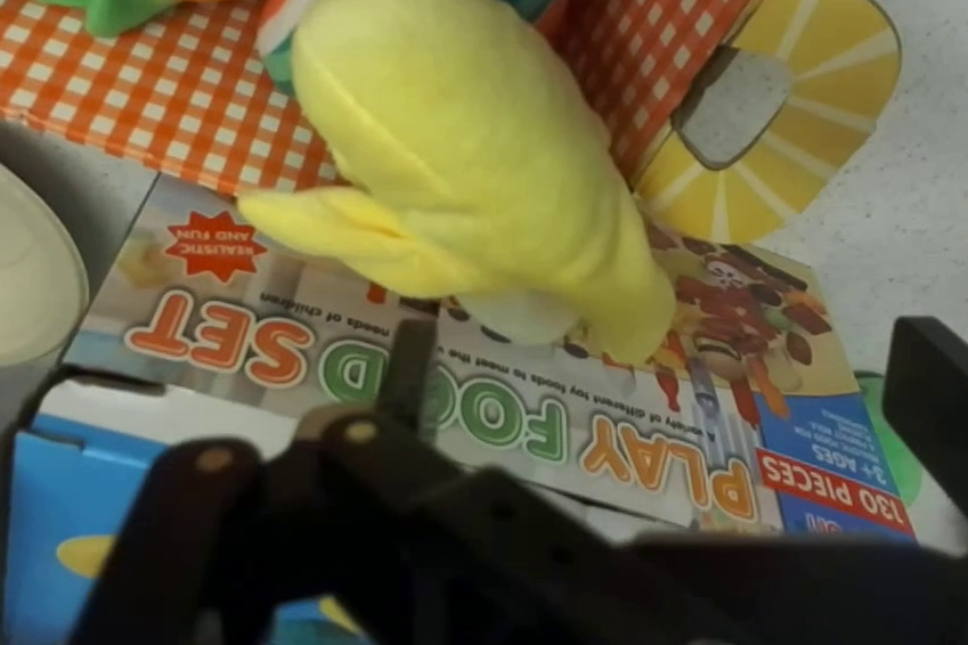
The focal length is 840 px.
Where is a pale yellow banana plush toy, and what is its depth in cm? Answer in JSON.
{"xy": [484, 211], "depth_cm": 18.3}
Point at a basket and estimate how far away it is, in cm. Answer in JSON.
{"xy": [159, 95], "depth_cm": 24.8}
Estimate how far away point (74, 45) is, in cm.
24.5
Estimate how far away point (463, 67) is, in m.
0.171
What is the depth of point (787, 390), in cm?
31.6
